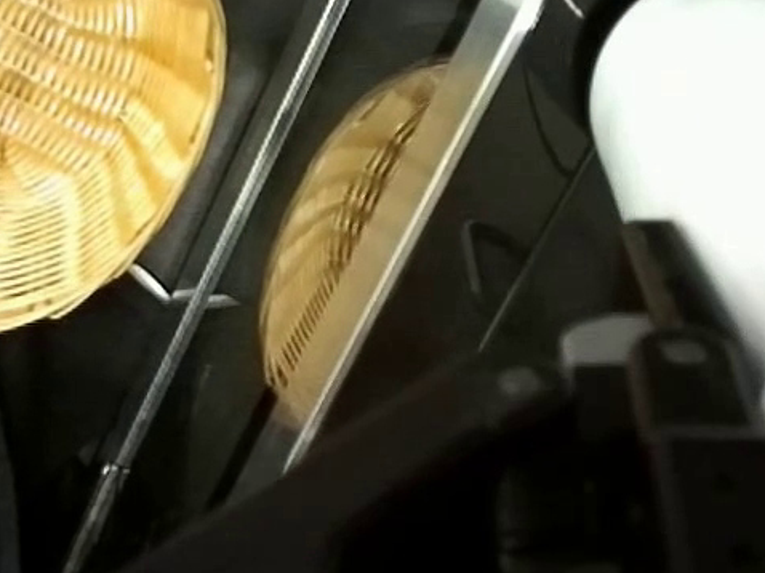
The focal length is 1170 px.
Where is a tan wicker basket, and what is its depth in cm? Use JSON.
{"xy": [348, 175], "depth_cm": 53.9}
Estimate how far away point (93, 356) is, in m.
0.583
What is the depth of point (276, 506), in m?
0.100
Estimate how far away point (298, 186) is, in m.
0.545
